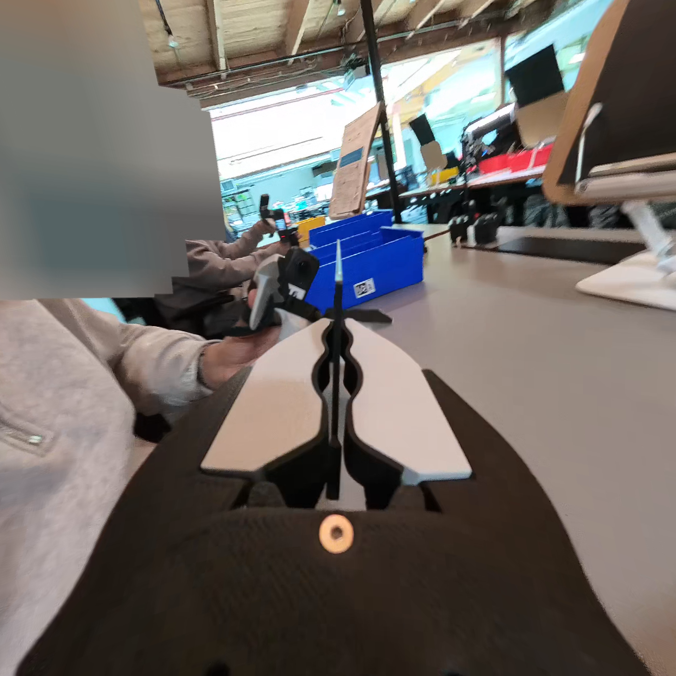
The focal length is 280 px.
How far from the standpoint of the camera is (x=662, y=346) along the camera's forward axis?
0.276 metres

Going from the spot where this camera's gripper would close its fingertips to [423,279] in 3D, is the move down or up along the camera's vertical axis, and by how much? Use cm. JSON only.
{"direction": "up", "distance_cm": 11.8}

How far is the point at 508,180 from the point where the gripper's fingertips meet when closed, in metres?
2.237

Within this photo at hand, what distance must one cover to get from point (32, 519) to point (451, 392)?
24.6cm

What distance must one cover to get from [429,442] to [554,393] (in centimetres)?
26.1

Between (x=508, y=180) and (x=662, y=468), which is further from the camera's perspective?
(x=508, y=180)

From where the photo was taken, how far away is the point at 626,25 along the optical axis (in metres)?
0.313

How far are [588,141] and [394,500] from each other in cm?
48.6

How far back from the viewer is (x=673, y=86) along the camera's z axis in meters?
0.276

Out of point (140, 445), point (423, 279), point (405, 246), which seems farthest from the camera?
point (423, 279)

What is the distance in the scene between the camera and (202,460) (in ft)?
0.218

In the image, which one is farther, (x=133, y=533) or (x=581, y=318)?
(x=581, y=318)

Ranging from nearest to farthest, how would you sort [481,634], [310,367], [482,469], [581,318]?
[481,634] → [482,469] → [310,367] → [581,318]

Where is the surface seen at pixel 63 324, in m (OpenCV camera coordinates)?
(-0.264, -0.013, 0.273)

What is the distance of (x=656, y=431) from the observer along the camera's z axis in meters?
0.208

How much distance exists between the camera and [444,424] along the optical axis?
0.253 ft

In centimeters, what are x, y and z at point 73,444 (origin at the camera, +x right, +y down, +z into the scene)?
(-19.0, 7.6, 20.4)

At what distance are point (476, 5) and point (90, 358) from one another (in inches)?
313.68

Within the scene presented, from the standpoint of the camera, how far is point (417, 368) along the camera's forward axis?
0.098 m

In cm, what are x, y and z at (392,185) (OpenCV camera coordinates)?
(31.6, -89.5, 165.9)

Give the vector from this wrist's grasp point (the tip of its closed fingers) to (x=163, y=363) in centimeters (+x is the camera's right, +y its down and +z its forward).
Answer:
(-21.5, 3.8, 20.4)

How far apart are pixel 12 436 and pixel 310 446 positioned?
223 mm

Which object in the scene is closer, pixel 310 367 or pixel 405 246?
pixel 310 367

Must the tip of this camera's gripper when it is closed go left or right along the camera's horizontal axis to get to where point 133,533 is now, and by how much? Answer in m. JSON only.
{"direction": "left", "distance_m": 0.038}

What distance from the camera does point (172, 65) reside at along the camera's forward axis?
177.66 inches

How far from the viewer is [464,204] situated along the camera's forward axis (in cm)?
206.6

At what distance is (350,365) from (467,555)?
0.062m
